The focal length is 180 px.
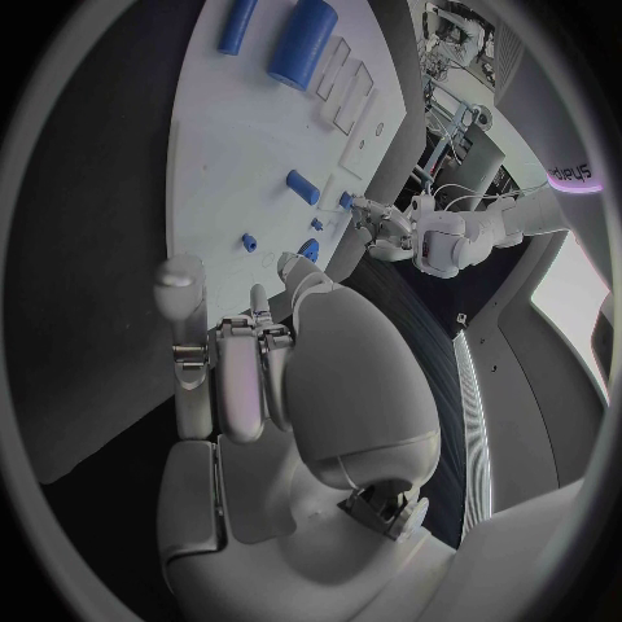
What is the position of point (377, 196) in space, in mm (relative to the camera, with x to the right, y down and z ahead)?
(210, -268, 445)

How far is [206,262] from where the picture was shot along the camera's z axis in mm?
151

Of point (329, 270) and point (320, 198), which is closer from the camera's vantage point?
point (320, 198)

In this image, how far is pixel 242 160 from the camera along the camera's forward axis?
0.379 ft

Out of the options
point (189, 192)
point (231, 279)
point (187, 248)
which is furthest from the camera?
point (231, 279)

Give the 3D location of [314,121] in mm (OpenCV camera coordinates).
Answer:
(9, -164, 146)

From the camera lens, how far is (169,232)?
111 mm

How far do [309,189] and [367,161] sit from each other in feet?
0.660

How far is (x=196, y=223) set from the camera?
118 millimetres

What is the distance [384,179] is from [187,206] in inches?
18.96

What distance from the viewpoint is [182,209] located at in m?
0.101

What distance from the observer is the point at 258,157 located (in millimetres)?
124

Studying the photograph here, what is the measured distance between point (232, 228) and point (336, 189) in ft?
0.606

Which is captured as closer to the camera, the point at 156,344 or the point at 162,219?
the point at 162,219

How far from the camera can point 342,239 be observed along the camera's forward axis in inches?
18.12

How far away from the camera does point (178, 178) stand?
85 millimetres

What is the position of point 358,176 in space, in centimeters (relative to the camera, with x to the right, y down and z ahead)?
(9.8, -20.2, 28.4)

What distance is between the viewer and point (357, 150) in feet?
0.723

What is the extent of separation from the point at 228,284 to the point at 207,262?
0.065m

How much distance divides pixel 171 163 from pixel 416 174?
196.1cm

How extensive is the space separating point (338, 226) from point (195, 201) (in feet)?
1.048

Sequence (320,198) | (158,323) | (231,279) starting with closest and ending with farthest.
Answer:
(158,323) → (231,279) → (320,198)

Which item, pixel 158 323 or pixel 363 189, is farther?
pixel 363 189
